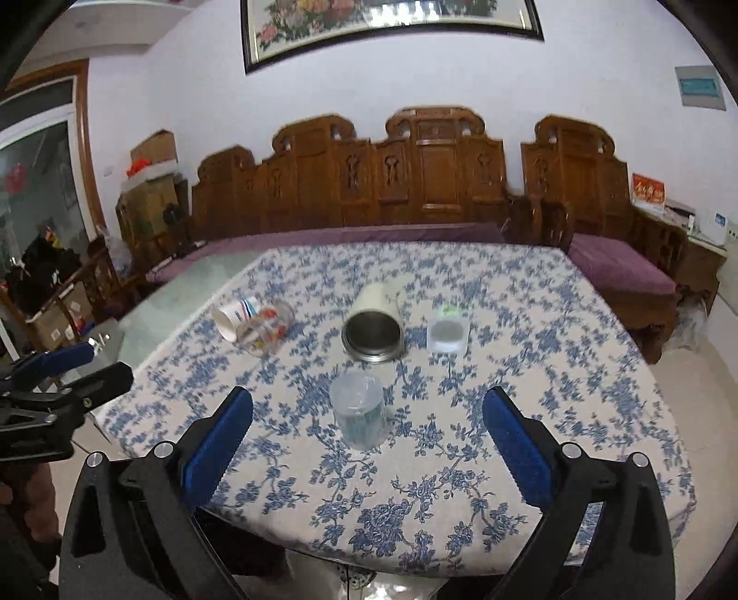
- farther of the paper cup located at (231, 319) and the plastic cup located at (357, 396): The paper cup
